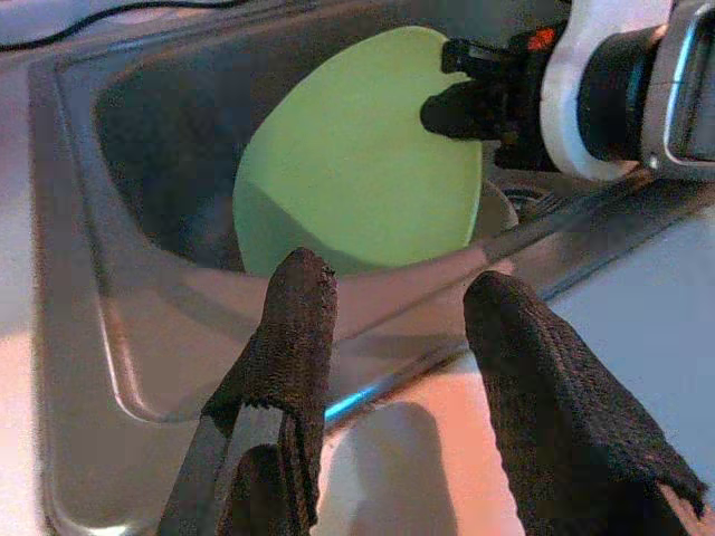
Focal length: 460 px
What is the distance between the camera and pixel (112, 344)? Roughly 0.143m from the viewpoint.
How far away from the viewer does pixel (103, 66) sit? 0.352m, roughly.
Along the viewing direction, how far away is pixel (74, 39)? Approximately 0.400m.
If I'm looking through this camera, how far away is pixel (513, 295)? Roughly 0.087m.
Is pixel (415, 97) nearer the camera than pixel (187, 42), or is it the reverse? Pixel (415, 97), it seems.
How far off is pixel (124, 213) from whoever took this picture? Pixel (124, 213) sits about 0.204m away.
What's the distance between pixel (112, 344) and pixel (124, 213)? Close to 0.084m.
